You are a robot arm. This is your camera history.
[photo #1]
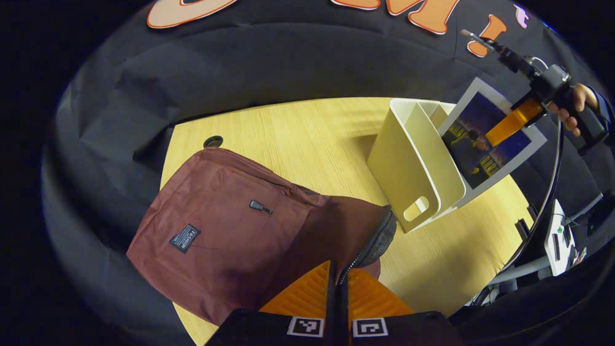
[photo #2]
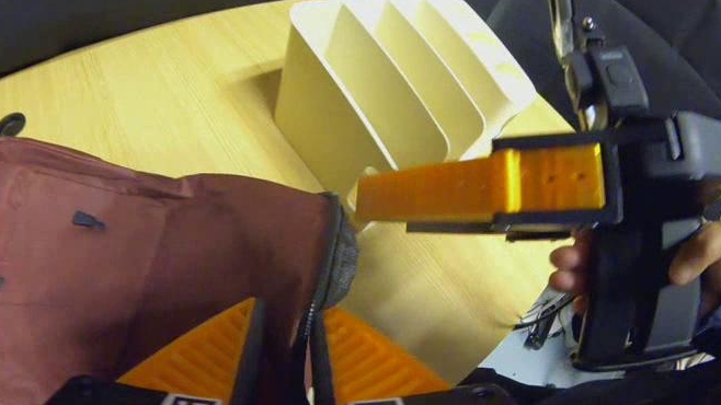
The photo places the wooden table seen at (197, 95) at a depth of 18 inches.
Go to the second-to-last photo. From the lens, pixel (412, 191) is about 13 inches away.
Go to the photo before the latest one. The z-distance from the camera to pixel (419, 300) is 11 inches.
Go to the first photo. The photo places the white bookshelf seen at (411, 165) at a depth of 13 inches.
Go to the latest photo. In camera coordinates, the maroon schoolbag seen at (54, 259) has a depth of 9 inches.
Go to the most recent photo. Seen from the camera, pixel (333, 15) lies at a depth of 16 inches.
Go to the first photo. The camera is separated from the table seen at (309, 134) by 21 inches.
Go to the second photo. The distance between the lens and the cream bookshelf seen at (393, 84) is 16 inches.
